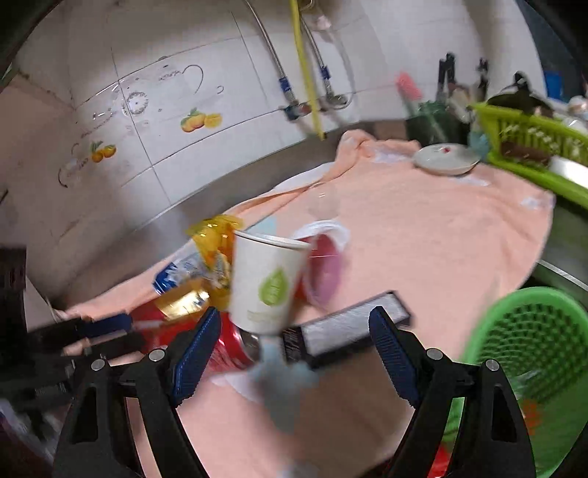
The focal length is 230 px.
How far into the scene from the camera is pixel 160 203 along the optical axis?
45.6 cm

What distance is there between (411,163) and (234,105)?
1.552 ft

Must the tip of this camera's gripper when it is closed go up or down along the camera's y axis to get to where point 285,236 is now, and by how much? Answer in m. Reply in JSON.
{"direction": "up", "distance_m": 0.063}

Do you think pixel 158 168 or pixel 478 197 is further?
pixel 158 168

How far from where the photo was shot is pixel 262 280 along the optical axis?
182mm

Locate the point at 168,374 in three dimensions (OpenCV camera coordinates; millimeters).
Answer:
(-45, 45, 64)

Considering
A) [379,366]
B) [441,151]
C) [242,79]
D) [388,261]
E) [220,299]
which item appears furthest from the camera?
[441,151]

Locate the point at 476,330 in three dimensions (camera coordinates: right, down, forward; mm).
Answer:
(207, 91, 182)

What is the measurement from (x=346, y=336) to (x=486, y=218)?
296mm

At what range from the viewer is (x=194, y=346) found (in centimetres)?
8.0

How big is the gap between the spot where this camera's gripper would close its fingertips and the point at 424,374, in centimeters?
8.1

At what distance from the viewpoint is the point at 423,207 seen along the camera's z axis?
0.34 metres

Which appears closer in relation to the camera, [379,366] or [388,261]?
[379,366]

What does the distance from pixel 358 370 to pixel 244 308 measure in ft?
0.39

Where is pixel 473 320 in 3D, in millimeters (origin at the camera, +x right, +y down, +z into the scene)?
(191, 74, 175)

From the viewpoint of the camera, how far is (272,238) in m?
0.18

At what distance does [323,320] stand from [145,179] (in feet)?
1.56

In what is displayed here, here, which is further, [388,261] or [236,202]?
[236,202]

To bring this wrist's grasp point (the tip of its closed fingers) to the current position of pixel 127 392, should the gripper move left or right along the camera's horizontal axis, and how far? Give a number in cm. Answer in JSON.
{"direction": "left", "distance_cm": 6.2}

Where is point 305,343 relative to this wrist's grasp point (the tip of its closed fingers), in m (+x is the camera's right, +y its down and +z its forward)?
(0.011, 0.052, 0.074)

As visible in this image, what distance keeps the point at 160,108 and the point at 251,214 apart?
1.129 feet

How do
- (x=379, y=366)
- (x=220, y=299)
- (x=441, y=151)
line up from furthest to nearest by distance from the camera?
1. (x=441, y=151)
2. (x=220, y=299)
3. (x=379, y=366)

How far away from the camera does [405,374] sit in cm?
6.8

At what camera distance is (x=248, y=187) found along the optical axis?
53.8 centimetres

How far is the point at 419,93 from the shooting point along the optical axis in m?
0.46

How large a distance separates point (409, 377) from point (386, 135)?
728 mm

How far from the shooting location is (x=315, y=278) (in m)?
0.26
